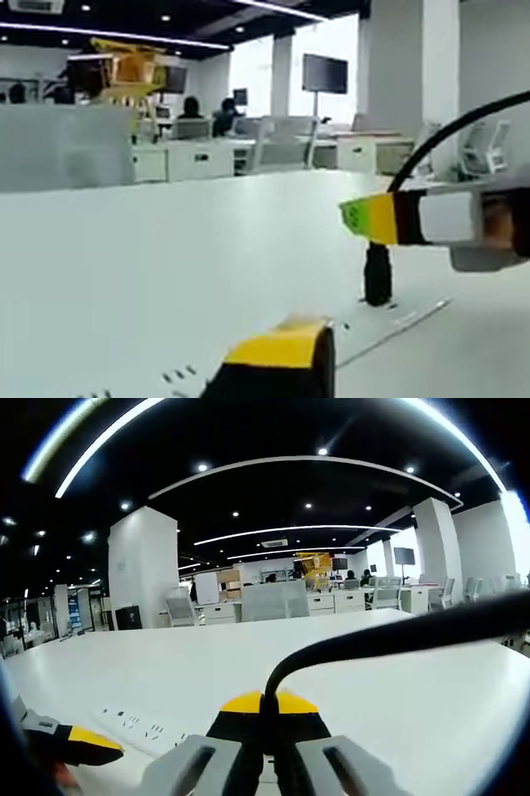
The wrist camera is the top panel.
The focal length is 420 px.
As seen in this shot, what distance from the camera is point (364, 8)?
529.1 cm

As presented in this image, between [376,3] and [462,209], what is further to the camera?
[376,3]

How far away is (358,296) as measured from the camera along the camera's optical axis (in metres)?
0.263

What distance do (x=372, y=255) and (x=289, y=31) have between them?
616.5 centimetres

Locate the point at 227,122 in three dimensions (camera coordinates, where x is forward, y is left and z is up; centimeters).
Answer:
(465.8, 44.0, 81.1)

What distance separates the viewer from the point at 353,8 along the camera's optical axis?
5412mm

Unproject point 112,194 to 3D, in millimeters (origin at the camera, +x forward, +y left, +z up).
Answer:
(643, 246, -3)

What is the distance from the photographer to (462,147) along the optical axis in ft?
13.541

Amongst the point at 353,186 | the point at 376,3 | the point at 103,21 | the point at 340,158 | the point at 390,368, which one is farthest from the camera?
the point at 103,21

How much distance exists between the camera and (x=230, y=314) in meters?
0.249

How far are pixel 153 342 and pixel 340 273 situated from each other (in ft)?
0.503

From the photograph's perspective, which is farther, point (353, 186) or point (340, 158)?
point (340, 158)

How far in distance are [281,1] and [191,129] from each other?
8.375 feet

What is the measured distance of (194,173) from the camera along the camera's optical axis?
2.228 metres

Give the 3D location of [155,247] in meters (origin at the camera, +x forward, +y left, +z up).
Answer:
(0.386, 0.105, -0.046)

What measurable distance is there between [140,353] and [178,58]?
6.961 meters

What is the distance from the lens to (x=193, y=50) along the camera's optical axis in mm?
6549

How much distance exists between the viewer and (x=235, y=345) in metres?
0.214

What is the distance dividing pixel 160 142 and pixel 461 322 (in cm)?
216.3

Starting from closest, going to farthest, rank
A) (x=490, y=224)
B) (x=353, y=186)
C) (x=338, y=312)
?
(x=490, y=224), (x=338, y=312), (x=353, y=186)

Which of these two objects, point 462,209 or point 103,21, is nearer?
point 462,209

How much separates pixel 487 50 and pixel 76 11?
19.875 feet

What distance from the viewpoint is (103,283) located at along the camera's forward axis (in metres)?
0.294
